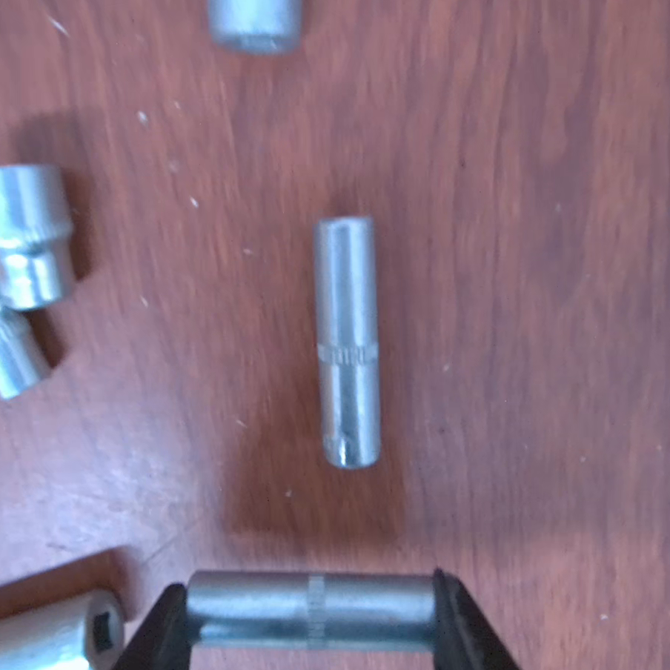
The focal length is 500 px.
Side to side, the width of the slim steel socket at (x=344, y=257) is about 1 cm.
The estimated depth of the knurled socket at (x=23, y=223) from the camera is 8 cm.
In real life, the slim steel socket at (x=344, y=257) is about 4 cm long.
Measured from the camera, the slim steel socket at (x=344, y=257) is 9 cm away.
